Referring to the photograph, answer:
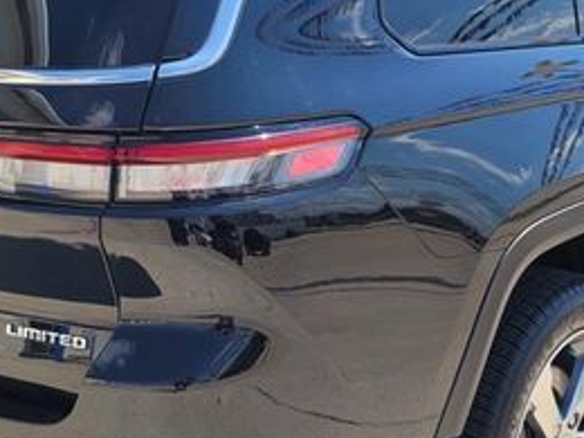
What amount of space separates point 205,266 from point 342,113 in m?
0.39

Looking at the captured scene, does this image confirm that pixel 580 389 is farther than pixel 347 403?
Yes

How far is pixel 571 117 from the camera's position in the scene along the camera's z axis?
100.0 inches

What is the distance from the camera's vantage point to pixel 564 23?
267 cm

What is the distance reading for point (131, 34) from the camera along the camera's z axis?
6.34ft

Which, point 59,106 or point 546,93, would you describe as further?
point 546,93

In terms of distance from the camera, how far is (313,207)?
6.45 ft

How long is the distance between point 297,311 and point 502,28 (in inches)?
36.0

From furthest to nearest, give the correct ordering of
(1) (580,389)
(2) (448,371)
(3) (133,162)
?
(1) (580,389) > (2) (448,371) > (3) (133,162)

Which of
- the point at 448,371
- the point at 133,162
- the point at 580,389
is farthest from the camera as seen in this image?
the point at 580,389

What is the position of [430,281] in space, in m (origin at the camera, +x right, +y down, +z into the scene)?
(0.27, 0.12, 2.16)

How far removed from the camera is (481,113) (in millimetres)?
2286

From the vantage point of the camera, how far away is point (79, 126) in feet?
6.12

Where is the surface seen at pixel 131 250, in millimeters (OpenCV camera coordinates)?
(-267, 52, 1860)

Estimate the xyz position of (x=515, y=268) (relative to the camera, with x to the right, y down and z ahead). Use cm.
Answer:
(48, 11, 235)

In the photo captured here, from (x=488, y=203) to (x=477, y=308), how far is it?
8.6 inches

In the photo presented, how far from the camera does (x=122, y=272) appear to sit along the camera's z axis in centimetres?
188

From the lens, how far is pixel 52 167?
1.89m

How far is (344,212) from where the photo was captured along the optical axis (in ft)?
6.59

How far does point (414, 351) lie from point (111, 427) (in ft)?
1.99

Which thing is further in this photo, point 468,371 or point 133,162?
point 468,371

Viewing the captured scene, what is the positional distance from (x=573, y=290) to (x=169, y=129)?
1189mm

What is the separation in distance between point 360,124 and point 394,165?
11 centimetres
